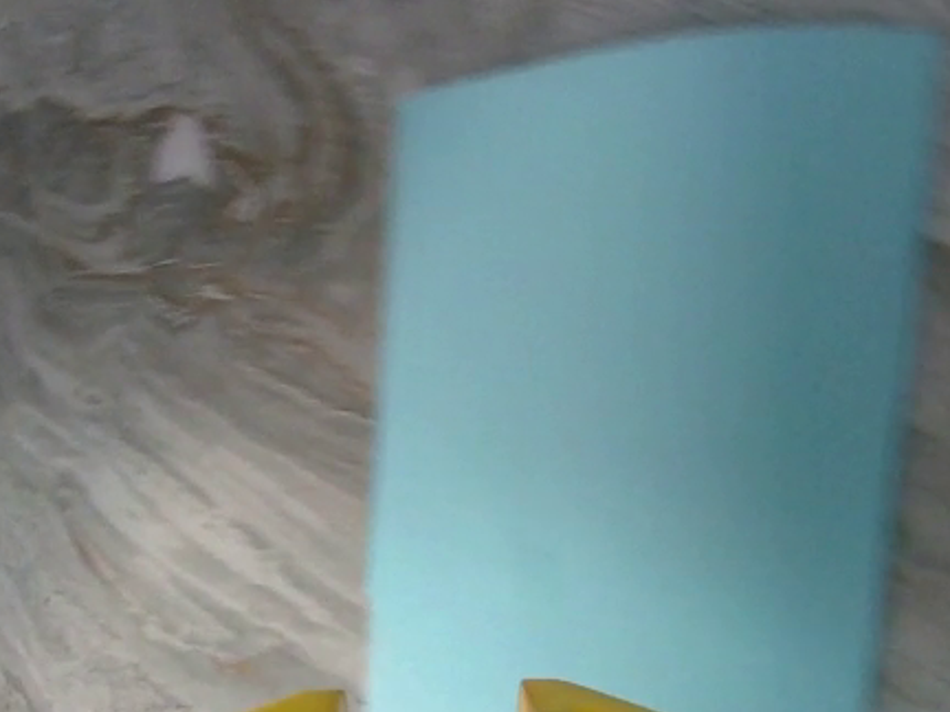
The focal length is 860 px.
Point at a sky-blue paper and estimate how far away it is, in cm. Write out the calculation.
Location: (654, 240)
Endpoints: (376, 463), (892, 492)
Span in the image = √((892 − 376)² + (492 − 463)²) = 517 px
Actual span ≈ 9.6 cm
Depth = focal length × actual span ÷ span in the image = 860 × 9.6 ÷ 517 = 16.0 cm
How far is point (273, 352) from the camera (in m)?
0.20
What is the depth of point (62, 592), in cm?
24.6
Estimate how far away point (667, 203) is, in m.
0.15
